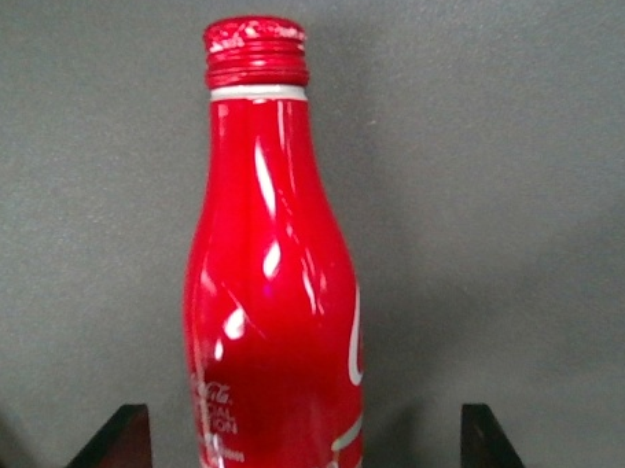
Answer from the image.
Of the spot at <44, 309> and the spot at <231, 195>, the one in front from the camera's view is the spot at <231, 195>.
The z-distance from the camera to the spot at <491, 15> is 16 centimetres.
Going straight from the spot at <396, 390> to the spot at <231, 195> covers 10 centimetres.
